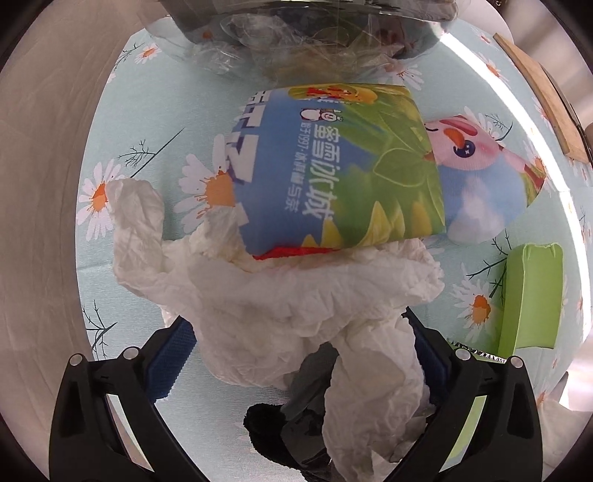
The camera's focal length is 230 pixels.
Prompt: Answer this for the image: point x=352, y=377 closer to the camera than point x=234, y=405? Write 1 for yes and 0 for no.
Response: 1

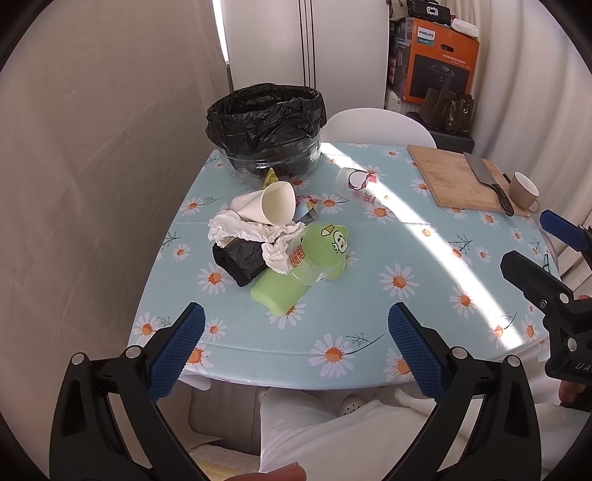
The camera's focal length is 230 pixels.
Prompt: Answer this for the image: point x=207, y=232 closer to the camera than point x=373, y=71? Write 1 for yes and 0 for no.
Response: 1

